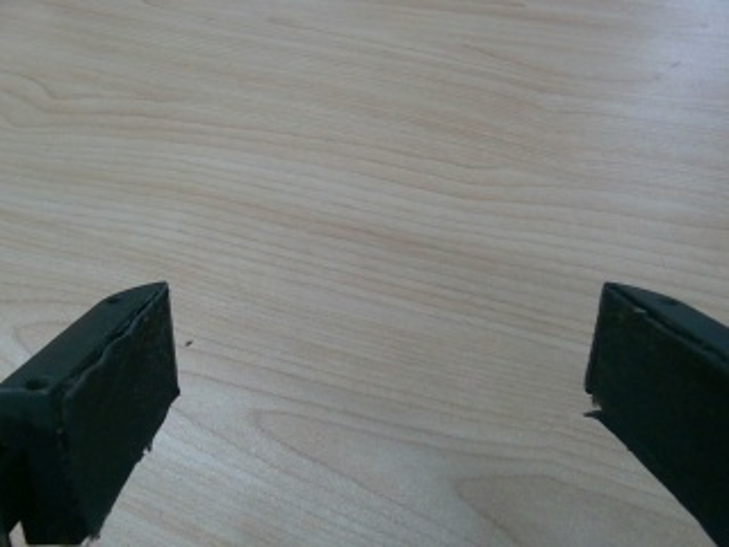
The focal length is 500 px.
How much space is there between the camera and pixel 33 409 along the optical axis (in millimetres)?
59

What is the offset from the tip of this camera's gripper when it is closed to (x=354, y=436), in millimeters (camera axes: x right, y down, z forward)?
(-5, 39, 24)

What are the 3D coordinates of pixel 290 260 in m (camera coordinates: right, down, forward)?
(-0.026, -0.004, 0.175)

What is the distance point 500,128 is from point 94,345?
197 millimetres

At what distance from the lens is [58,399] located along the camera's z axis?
0.060 meters

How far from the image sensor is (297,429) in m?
0.138

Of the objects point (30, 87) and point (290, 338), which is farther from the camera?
point (30, 87)

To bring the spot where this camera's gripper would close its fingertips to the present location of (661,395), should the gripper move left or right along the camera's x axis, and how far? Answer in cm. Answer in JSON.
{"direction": "right", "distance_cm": 4.3}

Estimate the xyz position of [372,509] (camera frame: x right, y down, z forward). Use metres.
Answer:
(0.002, 0.060, 0.126)

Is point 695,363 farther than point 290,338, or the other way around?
point 290,338

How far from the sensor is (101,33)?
28.0 cm

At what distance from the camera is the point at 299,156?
211mm

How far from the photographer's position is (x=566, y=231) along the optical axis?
0.185 m

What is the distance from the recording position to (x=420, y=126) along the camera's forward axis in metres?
0.224

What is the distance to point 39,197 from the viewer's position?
19.5 centimetres

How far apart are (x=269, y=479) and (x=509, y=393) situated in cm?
7.1

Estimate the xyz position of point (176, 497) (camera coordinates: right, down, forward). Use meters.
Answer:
(-0.049, 0.059, 0.126)

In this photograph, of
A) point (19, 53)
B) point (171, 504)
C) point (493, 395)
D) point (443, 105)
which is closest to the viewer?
point (171, 504)

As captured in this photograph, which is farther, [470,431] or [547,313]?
[547,313]

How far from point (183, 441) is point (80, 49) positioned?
24.6 cm

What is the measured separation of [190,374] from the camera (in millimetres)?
148

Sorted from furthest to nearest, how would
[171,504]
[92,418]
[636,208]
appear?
[636,208], [171,504], [92,418]

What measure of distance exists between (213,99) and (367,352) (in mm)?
157

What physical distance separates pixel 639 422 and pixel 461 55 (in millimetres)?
224

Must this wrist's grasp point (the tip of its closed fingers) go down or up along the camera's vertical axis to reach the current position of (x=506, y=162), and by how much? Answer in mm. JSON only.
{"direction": "up", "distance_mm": 52}

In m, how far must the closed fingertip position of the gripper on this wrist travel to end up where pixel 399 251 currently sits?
0.068

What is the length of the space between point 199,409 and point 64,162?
5.44 inches
